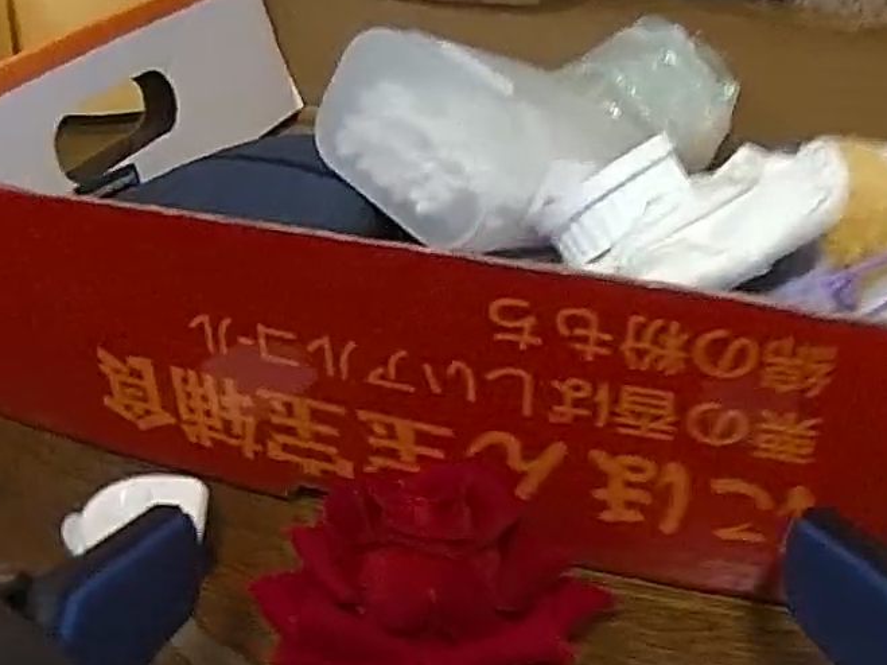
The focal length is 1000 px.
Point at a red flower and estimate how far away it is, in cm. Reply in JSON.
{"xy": [424, 590], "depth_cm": 15.7}
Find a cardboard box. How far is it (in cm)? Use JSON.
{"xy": [670, 426], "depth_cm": 17.5}
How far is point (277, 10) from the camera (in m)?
0.411
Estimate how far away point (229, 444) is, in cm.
21.3
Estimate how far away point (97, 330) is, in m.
0.208
